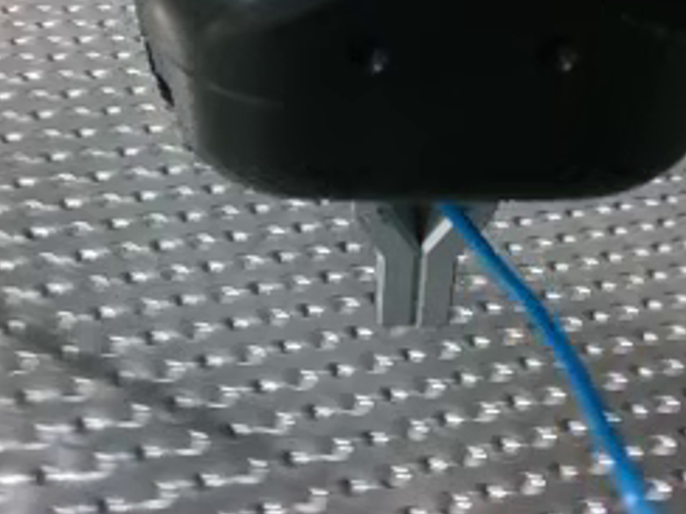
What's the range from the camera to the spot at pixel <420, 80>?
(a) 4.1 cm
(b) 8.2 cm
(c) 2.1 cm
(b)
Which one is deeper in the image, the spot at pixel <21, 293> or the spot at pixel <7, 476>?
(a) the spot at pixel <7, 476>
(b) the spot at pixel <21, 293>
(b)
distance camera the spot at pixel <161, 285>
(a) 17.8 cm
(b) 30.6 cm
(b)
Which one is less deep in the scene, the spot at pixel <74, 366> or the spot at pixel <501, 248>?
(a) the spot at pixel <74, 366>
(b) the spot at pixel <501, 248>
(a)
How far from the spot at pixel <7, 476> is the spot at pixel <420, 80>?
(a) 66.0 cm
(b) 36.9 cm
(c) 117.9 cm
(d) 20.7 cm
(d)
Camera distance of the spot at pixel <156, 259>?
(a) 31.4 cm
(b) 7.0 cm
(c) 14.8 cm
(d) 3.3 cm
(a)
